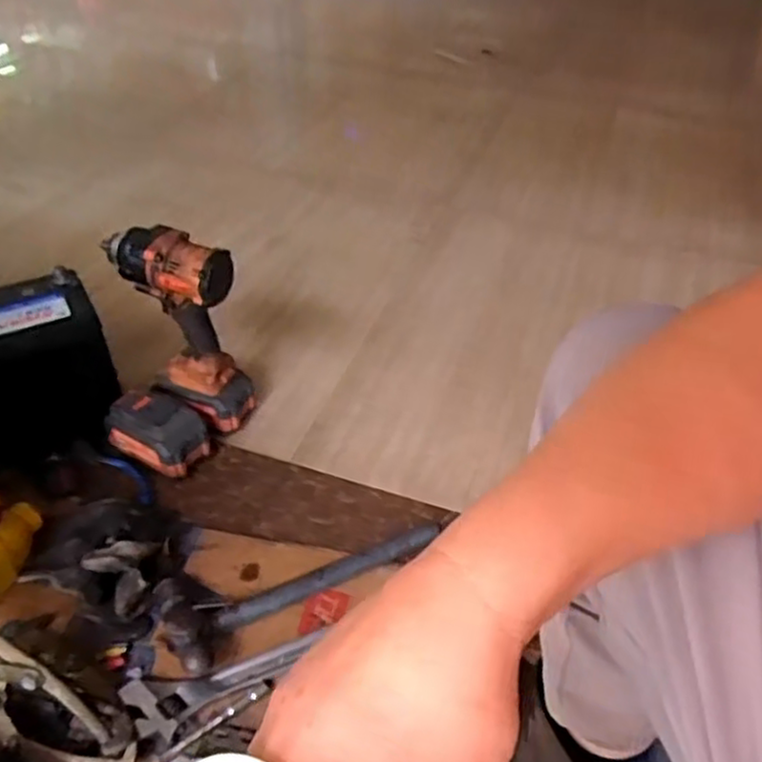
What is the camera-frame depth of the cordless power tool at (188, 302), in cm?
93.0
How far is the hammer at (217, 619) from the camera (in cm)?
80.9
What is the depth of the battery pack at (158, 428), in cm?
94.6
